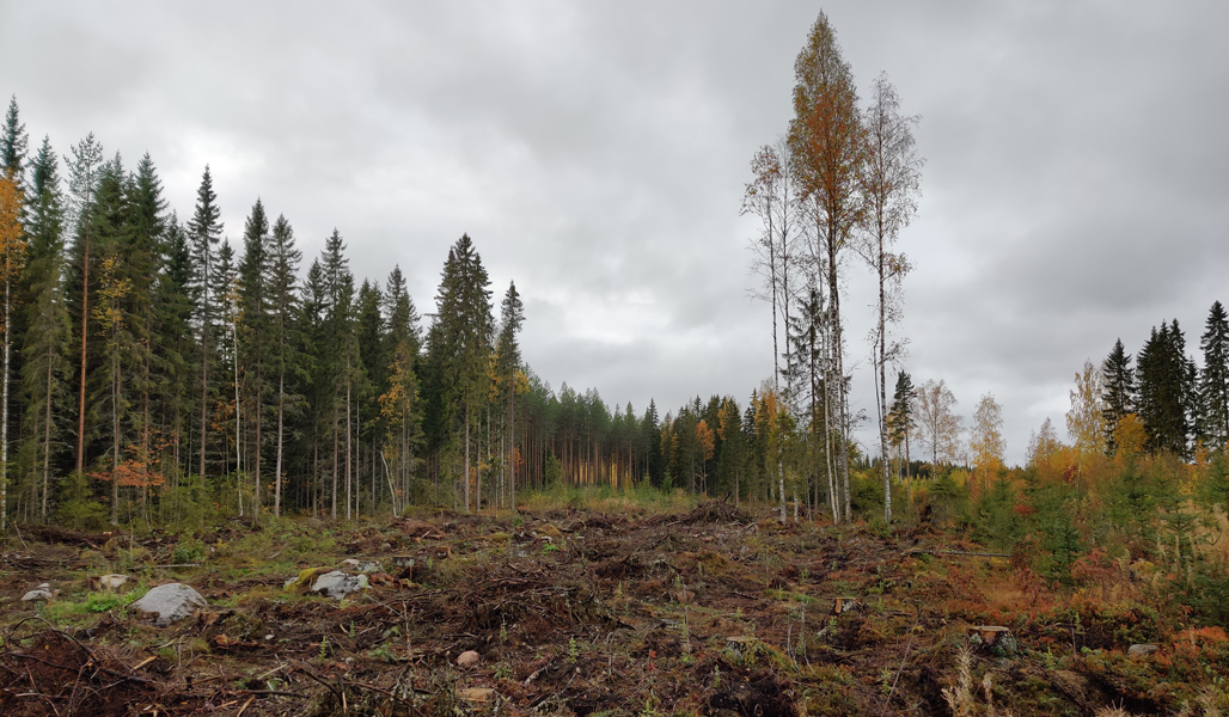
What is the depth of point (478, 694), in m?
4.730
